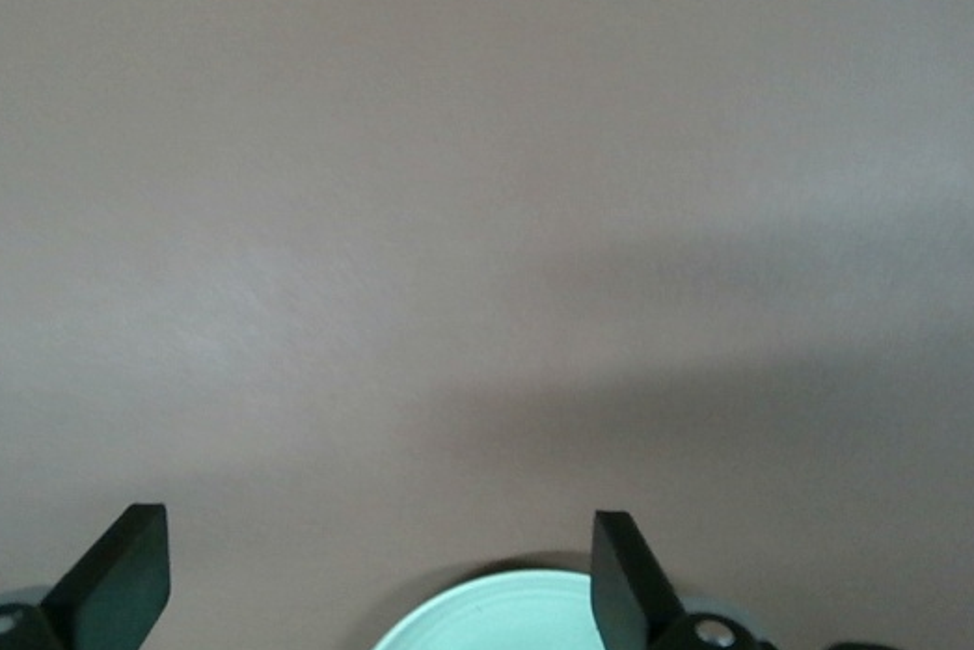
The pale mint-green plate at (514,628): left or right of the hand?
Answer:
Right, as far as I can tell.
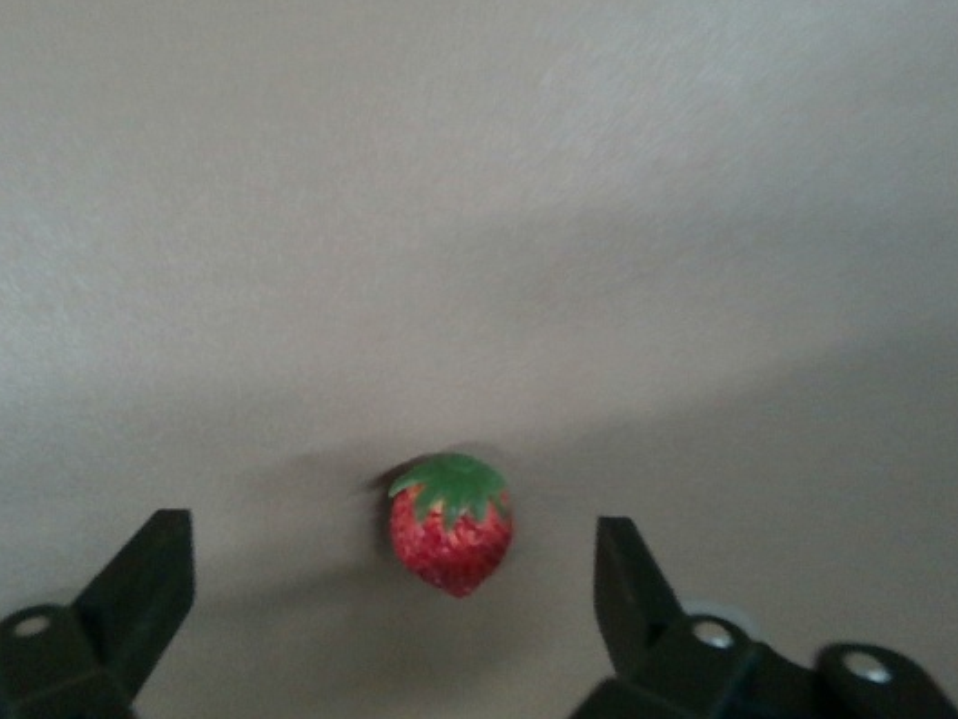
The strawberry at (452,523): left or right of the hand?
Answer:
Right, as far as I can tell.
